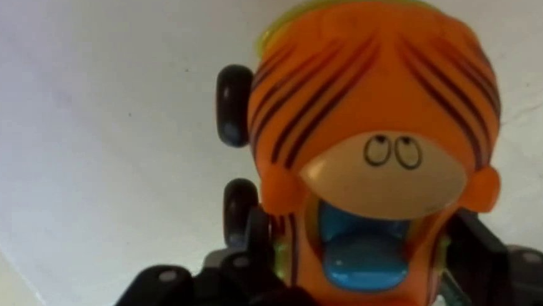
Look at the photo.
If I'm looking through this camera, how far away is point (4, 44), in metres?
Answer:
0.212 metres.
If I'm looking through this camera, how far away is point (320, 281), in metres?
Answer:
0.140 metres.
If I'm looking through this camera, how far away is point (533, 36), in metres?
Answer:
0.223 metres.
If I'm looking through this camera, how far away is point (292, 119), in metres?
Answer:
0.124 metres.
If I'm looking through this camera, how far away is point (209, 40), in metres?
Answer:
0.216 metres.
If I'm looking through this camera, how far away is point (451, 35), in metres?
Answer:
0.125 metres.
